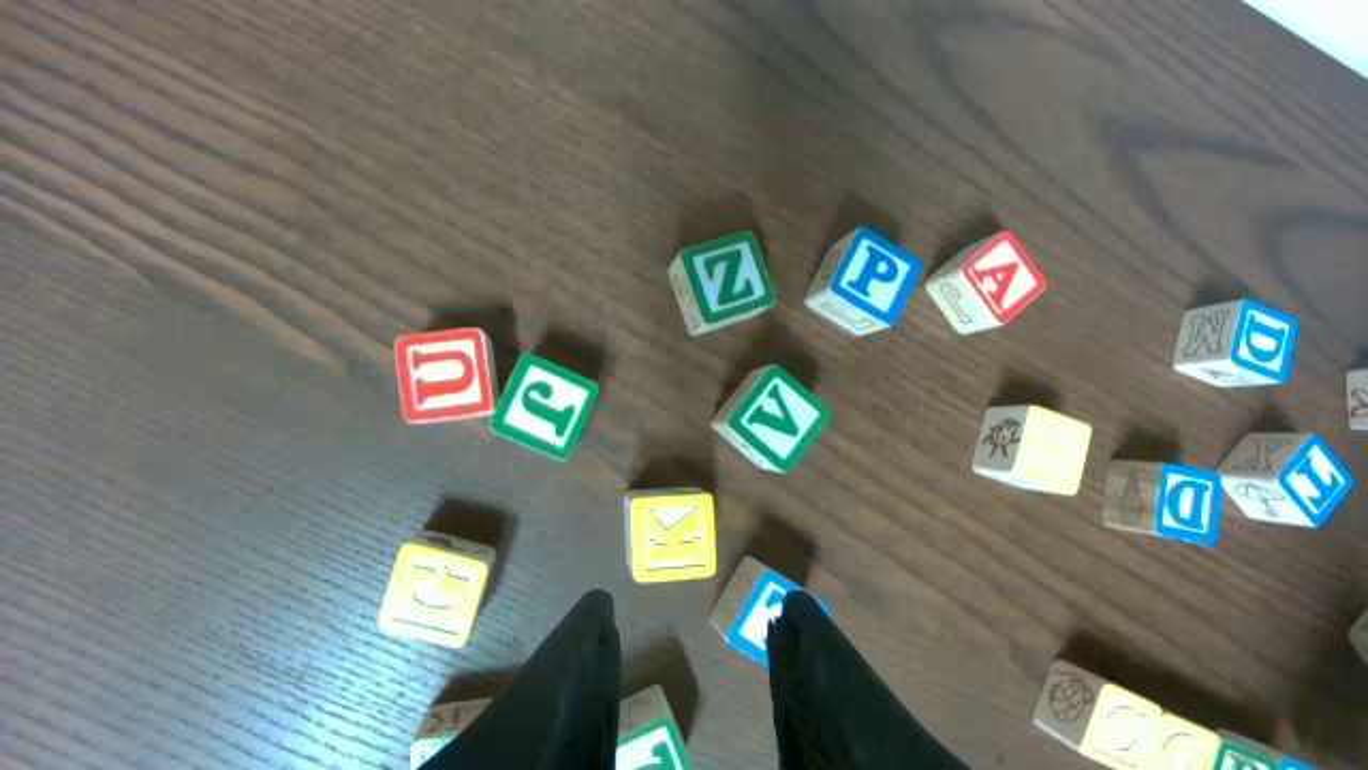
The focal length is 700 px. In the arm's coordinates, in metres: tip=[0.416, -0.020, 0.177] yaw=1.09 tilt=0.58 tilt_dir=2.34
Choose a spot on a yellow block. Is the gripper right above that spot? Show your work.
Yellow block: pixel (672, 520)
Spot straight below the gripper: (593, 510)
Gap right in the image ≈ 0.026 m
Gap up in the image ≈ -0.001 m
Image right, in the arm's axes = (cos(yaw), sin(yaw)) = (cos(1.09), sin(1.09)) = (0.462, 0.887)
Image up, in the arm's axes = (-sin(yaw), cos(yaw)) = (-0.887, 0.462)
Move = gap right × image right + gap up × image up = 0.026 × (0.462, 0.887) + (-0.001) × (-0.887, 0.462) = (0.013, 0.023) m
New position = tip + move = (0.416, -0.020) + (0.013, 0.023) = (0.429, 0.003) m
Length of the move = √(0.013² + 0.023²) = 0.026 m
Lined up (within 0.02 m)? 0.026 ≥ 0.02, so no
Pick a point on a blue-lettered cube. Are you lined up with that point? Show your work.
Blue-lettered cube: pixel (871, 270)
Spot straight below the gripper: (593, 510)
Gap right in the image ≈ 0.103 m
Gap up in the image ≈ 0.094 m
Image right, in the arm's axes = (cos(yaw), sin(yaw)) = (cos(1.09), sin(1.09)) = (0.462, 0.887)
Image up, in the arm's axes = (-sin(yaw), cos(yaw)) = (-0.887, 0.462)
Move = gap right × image right + gap up × image up = 0.103 × (0.462, 0.887) + 0.094 × (-0.887, 0.462) = (-0.036, 0.135) m
New position = tip + move = (0.416, -0.020) + (-0.036, 0.135) = (0.380, 0.115) m
Length of the move = √((-0.036)² + 0.135²) = 0.140 m
Lined up (within 0.02 m)? 0.140 ≥ 0.02, so no
